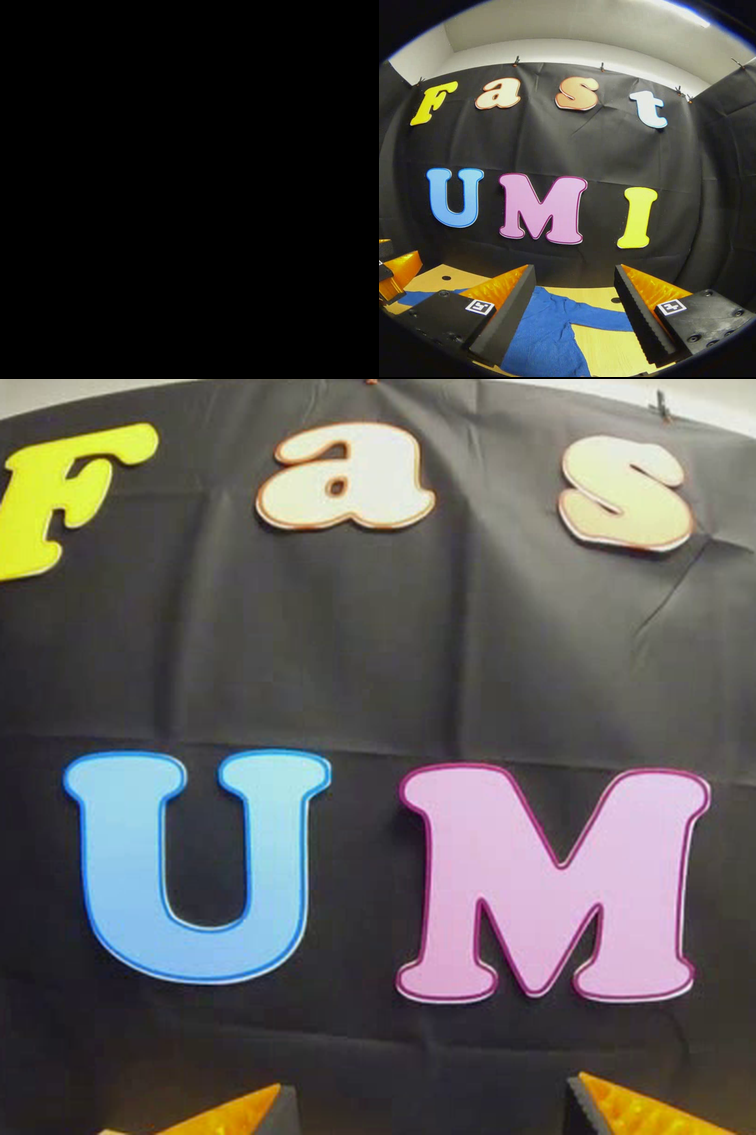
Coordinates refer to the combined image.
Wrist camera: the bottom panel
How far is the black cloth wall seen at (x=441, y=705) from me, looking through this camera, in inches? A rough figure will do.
26 in
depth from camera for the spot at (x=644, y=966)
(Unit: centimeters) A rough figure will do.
60 cm
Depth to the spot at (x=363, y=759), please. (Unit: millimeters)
662 mm
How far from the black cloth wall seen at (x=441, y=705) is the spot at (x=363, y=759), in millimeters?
111 mm
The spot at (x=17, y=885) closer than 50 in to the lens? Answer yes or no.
Yes
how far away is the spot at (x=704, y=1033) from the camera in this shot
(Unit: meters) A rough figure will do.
0.58 m
